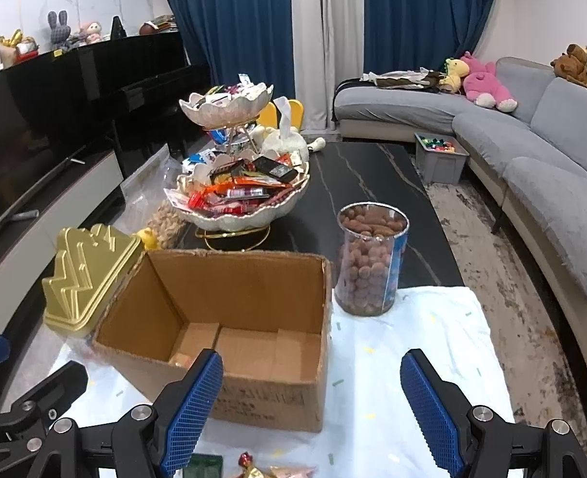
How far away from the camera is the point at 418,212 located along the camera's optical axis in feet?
2.101

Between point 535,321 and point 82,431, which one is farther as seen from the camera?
point 535,321

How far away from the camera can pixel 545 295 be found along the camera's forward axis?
849 millimetres

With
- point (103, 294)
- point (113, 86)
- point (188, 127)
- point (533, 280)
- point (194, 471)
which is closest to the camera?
point (194, 471)

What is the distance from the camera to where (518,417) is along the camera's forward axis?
0.537 meters

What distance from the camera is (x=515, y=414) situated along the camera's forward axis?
21.52 inches

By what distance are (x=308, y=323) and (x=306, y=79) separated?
7.717ft

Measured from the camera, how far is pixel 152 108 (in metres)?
1.736

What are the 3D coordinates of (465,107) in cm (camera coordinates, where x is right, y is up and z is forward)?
(107.3, 87.5, 154.7)

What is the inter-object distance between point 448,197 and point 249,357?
1.444 metres

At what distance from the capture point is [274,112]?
47.44 inches

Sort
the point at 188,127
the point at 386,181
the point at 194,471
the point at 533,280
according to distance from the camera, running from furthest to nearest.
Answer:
the point at 188,127 > the point at 533,280 > the point at 386,181 > the point at 194,471

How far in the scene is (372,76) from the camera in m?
1.819

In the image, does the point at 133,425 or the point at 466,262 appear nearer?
the point at 133,425

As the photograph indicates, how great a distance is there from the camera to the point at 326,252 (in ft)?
1.811

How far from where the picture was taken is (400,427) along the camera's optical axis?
0.926 ft

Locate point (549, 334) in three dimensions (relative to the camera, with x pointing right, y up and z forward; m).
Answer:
(0.897, -0.308, 0.715)

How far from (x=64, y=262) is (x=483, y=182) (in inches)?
63.57

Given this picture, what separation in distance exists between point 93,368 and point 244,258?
0.332 metres

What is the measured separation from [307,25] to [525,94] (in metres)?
1.718

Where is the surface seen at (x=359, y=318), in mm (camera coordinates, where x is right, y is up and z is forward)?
(96, -116, 419)

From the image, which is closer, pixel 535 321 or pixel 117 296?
pixel 117 296

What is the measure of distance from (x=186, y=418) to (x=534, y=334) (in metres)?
1.108
